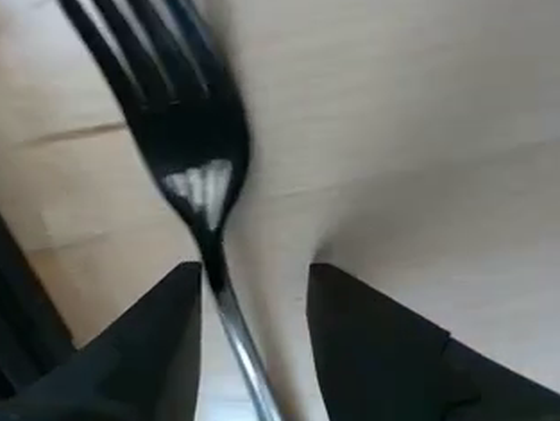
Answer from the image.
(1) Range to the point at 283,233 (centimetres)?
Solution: 10.7cm
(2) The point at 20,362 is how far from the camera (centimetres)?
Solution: 12.5cm
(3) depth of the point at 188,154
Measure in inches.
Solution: 4.0in
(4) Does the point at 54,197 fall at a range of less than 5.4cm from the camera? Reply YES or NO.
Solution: NO
